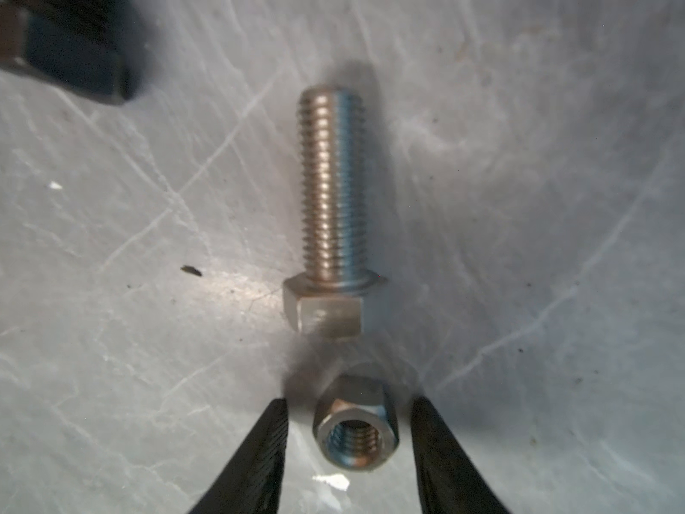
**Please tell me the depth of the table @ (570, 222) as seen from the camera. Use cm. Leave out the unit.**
7

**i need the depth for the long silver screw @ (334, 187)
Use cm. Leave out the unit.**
6

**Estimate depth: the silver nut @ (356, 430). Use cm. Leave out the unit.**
9

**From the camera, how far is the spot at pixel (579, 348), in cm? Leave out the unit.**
8

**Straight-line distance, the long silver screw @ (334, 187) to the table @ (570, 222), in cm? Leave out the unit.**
6

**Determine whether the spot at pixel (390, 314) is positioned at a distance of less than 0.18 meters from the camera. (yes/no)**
Yes.

